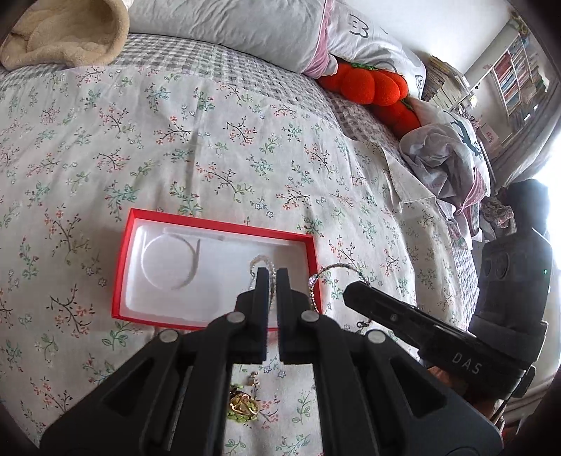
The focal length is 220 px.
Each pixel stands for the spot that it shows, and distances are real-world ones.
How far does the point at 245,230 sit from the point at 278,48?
54.4cm

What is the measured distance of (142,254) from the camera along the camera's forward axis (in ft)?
0.532

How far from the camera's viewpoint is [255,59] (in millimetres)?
507

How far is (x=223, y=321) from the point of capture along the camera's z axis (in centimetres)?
7.4

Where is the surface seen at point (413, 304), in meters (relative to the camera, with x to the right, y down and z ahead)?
(0.273, 0.159, 0.324)

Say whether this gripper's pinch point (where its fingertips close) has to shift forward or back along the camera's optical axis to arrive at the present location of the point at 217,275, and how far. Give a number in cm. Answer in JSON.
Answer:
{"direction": "forward", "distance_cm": 5.1}

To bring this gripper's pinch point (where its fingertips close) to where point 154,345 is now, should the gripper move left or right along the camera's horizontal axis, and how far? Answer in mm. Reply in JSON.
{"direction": "left", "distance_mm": 40}

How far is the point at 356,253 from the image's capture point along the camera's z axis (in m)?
0.322

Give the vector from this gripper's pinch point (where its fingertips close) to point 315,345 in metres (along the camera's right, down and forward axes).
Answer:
(0.016, 0.009, -0.065)

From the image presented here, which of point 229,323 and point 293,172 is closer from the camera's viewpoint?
point 229,323

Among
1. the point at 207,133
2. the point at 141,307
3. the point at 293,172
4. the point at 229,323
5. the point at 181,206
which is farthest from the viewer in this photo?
the point at 293,172

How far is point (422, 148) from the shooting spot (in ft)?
1.741

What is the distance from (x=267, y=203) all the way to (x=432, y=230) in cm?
41.8

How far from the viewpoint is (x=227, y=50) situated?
1.526ft

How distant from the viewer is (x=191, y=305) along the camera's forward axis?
0.160 metres

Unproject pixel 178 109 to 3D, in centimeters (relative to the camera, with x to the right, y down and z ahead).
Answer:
(-14.7, -17.7, 29.0)

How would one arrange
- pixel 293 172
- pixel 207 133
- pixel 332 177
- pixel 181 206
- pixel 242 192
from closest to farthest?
pixel 181 206, pixel 242 192, pixel 207 133, pixel 293 172, pixel 332 177

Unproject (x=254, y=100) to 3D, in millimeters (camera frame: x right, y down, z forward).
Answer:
(-30, -219, 347)

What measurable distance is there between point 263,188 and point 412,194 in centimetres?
39.4

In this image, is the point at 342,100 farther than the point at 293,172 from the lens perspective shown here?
Yes

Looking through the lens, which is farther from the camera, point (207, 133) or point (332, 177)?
point (332, 177)

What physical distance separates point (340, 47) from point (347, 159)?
18.97 inches

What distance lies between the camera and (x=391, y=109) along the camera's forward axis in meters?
0.620

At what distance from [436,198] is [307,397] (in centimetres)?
63.3

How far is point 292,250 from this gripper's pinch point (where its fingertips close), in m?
0.090

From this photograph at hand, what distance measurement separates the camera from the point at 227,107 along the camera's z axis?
0.323 metres

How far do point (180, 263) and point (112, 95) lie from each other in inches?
12.26
